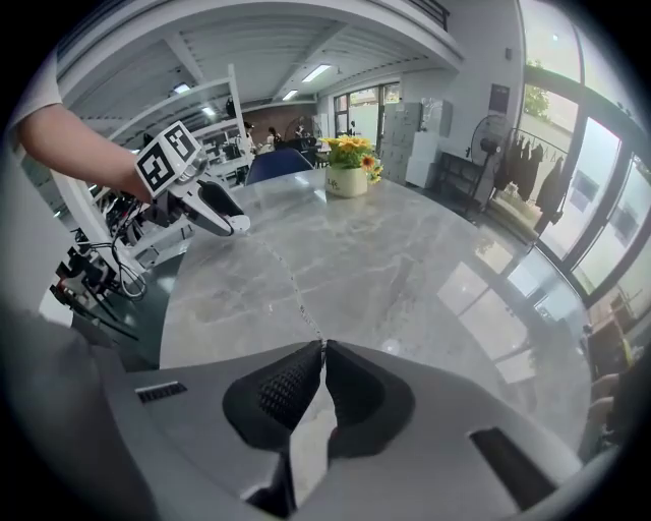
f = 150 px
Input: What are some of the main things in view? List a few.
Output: Table, potted flowers, hand-held gripper, fan, hanging clothes
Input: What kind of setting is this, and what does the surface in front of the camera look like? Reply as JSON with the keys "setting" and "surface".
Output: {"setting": "large indoor room with tall windows", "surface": "shiny grey marble-look tabletop"}
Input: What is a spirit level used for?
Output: It is used to check whether a surface is perfectly horizontal or vertical.
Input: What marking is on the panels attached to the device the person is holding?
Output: The panels carry black-and-white square patterns, like printed visual markers.
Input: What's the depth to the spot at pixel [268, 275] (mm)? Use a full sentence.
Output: The depth of the spot at pixel [268, 275] is 234 mm.
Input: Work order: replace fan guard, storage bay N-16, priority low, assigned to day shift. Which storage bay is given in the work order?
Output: Bay N-16
